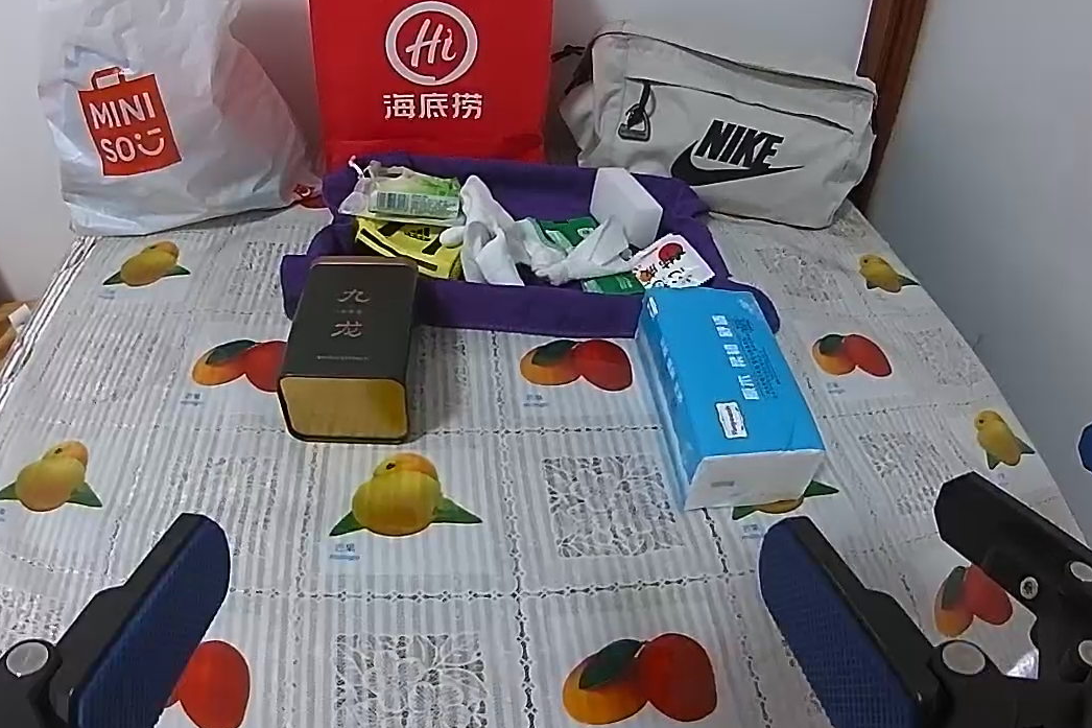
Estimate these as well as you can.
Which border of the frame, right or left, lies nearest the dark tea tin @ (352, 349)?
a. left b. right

a

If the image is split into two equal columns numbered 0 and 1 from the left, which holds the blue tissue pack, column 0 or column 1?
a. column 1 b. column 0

a

